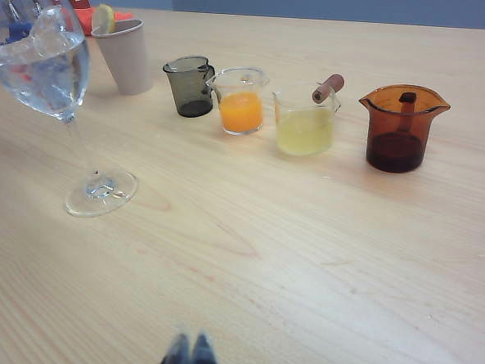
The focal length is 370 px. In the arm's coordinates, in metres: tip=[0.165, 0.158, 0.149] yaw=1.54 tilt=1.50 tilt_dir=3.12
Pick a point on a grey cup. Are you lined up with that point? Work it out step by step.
Grey cup: at (190, 87)
Where the gripper would land if lowered vertically: below the image
Gap right in the image ≈ -0.056 m
Gap up in the image ≈ 0.397 m
Image right, in the arm's axes = (cos(yaw), sin(yaw)) = (cos(1.54), sin(1.54)) = (0.031, 1.000)
Image up, in the arm's axes = (-sin(yaw), cos(yaw)) = (-1.000, 0.031)
Move = gap right × image right + gap up × image up = -0.056 × (0.031, 1.000) + 0.397 × (-1.000, 0.031) = (-0.399, -0.044) m
New position = tip + move = (0.165, 0.158) + (-0.399, -0.044) = (-0.234, 0.114) m
Distance to move = √((-0.399)² + (-0.044)²) = 0.401 m
Lined up (within 0.02 m)? 0.401 ≥ 0.02, so no
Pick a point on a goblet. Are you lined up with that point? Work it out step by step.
Goblet: at (40, 65)
Where the gripper would land if lowered vertically: below the image
Gap right in the image ≈ -0.134 m
Gap up in the image ≈ 0.220 m
Image right, in the arm's axes = (cos(yaw), sin(yaw)) = (cos(1.54), sin(1.54)) = (0.031, 1.000)
Image up, in the arm's axes = (-sin(yaw), cos(yaw)) = (-1.000, 0.031)
Move = gap right × image right + gap up × image up = -0.134 × (0.031, 1.000) + 0.220 × (-1.000, 0.031) = (-0.224, -0.127) m
New position = tip + move = (0.165, 0.158) + (-0.224, -0.127) = (-0.059, 0.031) m
Distance to move = √((-0.224)² + (-0.127)²) = 0.257 m
Lined up (within 0.02 m)? 0.257 ≥ 0.02, so no
